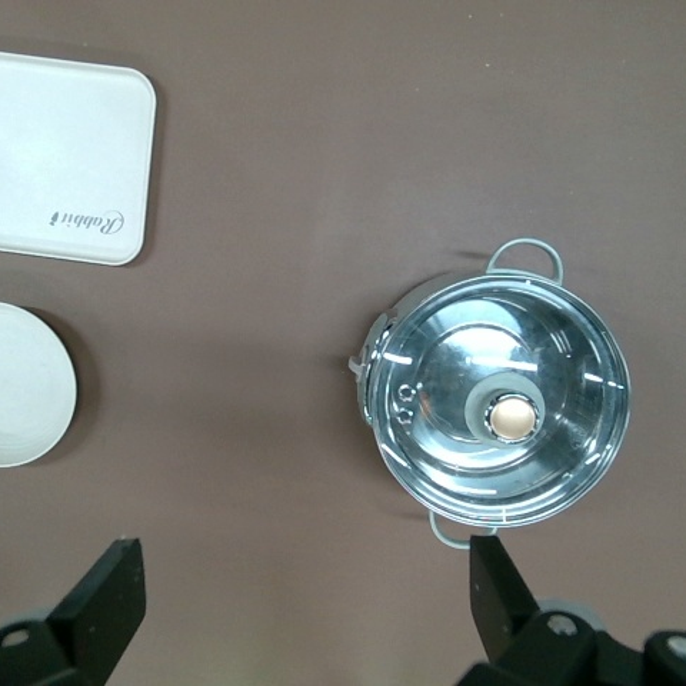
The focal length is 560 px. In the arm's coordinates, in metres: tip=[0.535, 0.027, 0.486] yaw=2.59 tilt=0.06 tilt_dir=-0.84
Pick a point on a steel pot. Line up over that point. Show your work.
Steel pot: at (493, 378)
Spot straight below the gripper: (353, 366)
Error right in the picture ≈ 0.125 m
Error up in the picture ≈ -0.001 m
Picture right, in the arm's axes = (cos(yaw), sin(yaw)) = (cos(2.59), sin(2.59)) = (-0.852, 0.524)
Picture up, in the arm's axes = (-sin(yaw), cos(yaw)) = (-0.524, -0.852)
Move = error right × picture right + error up × picture up = 0.125 × (-0.852, 0.524) + (-0.001) × (-0.524, -0.852) = (-0.106, 0.066) m
New position = tip + move = (0.535, 0.027) + (-0.106, 0.066) = (0.429, 0.093) m
Distance to move = √((-0.106)² + 0.066²) = 0.125 m
Already lined up (within 0.02 m)? 0.125 ≥ 0.02, so no
